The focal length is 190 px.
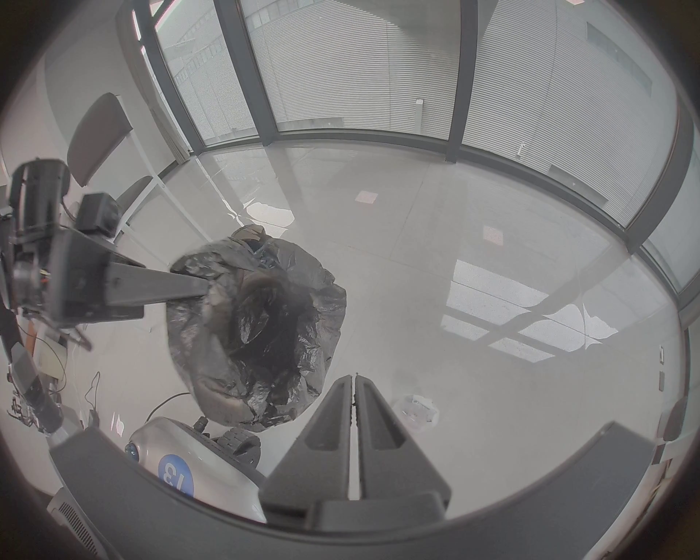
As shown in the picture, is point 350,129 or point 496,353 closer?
point 496,353

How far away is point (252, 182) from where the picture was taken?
1.010m

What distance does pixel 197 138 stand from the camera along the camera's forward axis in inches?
64.57

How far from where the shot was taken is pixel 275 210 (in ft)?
2.679

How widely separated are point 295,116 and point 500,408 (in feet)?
6.587

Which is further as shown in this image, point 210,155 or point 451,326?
point 210,155

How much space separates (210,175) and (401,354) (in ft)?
6.153

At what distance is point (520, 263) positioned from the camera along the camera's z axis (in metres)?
0.529

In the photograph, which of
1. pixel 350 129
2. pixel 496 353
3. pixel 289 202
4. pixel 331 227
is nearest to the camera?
pixel 496 353

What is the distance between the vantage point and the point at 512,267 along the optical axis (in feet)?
1.724

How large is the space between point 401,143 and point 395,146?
0.046m

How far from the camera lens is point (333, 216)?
738mm

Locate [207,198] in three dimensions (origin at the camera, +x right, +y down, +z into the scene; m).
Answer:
(-0.955, -0.558, 1.030)

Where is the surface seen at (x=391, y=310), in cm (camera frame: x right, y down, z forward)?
(12.0, 8.2, 51.8)

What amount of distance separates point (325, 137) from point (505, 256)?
1.378 m

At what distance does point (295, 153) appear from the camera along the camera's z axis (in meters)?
1.140

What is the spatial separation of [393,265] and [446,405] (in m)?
0.420

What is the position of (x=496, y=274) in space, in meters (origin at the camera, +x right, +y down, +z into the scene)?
(0.487, -0.023, 0.524)

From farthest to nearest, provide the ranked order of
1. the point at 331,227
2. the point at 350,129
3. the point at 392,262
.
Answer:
the point at 350,129 > the point at 331,227 > the point at 392,262

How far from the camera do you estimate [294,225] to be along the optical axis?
29.17 inches

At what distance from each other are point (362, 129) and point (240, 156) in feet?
3.539

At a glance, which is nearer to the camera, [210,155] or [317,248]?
[317,248]

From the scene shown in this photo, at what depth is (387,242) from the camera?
638 millimetres
